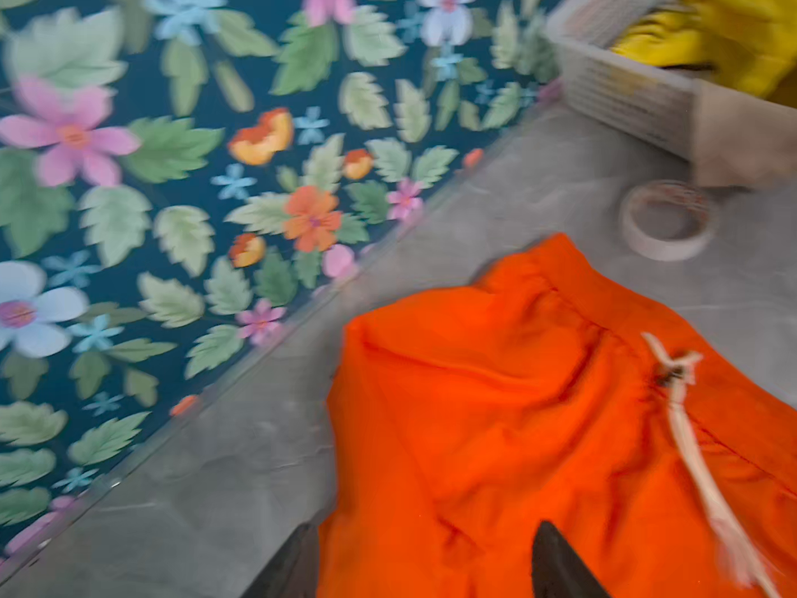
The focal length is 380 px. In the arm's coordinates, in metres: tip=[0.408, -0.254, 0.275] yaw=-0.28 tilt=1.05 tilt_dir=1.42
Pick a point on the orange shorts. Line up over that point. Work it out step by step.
Orange shorts: at (496, 403)
Where the gripper would land: (491, 574)
Error right in the image ≈ 0.018 m
Error up in the image ≈ 0.132 m
Image right, in the arm's axes = (cos(yaw), sin(yaw)) = (cos(-0.28), sin(-0.28)) = (0.961, -0.276)
Image up, in the arm's axes = (-sin(yaw), cos(yaw)) = (0.276, 0.961)
Move = error right × image right + error up × image up = 0.018 × (0.961, -0.276) + 0.132 × (0.276, 0.961) = (0.054, 0.122) m
New position = tip + move = (0.408, -0.254) + (0.054, 0.122) = (0.462, -0.132) m
Length of the move = √(0.054² + 0.122²) = 0.133 m
Already lined up (within 0.02 m)? 0.133 ≥ 0.02, so no
